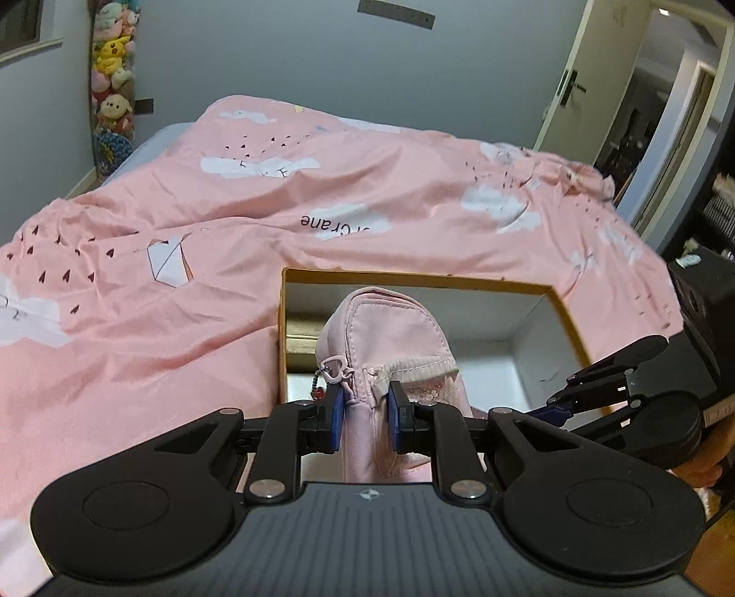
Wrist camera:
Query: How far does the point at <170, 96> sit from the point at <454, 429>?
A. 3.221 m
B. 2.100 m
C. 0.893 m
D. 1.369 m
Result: B
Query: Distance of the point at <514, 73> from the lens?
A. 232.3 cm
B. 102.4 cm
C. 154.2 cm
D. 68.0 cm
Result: C
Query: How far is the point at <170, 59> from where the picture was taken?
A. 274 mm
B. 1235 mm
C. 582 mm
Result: B
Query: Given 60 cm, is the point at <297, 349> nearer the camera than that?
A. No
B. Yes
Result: B
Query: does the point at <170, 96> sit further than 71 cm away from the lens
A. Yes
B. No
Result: A
